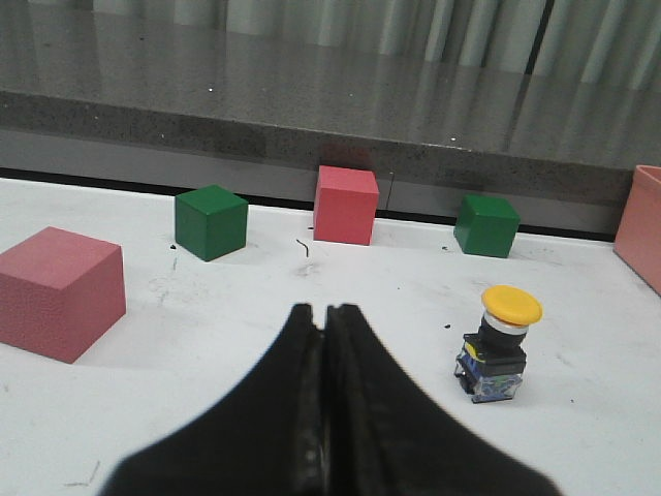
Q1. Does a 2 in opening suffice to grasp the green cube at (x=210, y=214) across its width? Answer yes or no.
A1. no

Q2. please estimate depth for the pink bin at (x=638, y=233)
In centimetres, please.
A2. around 54.8 cm

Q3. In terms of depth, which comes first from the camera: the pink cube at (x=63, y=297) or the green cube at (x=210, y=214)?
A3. the pink cube

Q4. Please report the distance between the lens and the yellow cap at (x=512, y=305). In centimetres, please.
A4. around 32.8 cm

